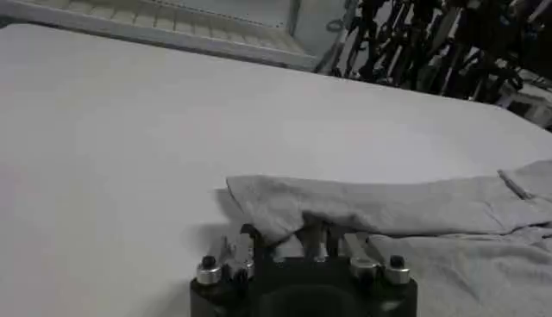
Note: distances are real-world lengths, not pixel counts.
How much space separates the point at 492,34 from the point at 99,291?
1652 millimetres

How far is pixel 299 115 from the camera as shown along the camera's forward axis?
1.445ft

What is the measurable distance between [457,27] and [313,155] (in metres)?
1.412

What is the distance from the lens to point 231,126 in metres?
0.365

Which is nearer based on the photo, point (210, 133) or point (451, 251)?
point (451, 251)

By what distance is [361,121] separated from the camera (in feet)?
1.598

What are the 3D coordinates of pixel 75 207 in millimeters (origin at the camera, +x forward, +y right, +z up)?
(211, -151, -34)

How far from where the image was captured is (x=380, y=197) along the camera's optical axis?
0.948ft

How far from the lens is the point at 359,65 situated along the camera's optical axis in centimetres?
118.0

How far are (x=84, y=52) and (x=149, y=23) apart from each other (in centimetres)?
53.0

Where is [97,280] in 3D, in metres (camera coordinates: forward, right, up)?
(0.173, -0.110, -0.072)

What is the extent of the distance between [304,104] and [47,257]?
0.393 metres

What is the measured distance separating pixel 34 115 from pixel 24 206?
0.432 feet

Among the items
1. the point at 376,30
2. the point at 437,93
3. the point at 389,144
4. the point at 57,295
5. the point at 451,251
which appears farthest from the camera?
the point at 437,93

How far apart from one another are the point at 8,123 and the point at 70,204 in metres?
0.132

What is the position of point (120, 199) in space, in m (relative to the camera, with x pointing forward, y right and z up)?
(0.227, -0.126, -0.030)

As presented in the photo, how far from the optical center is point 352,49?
1.188 m

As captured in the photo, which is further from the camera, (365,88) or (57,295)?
(365,88)

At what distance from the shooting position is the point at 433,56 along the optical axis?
1.446 meters

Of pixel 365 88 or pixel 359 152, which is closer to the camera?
pixel 359 152

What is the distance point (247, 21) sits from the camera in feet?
4.041

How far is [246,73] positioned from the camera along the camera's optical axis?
53.3 centimetres

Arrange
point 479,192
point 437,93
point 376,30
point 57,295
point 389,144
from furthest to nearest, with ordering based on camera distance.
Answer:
1. point 437,93
2. point 376,30
3. point 389,144
4. point 479,192
5. point 57,295
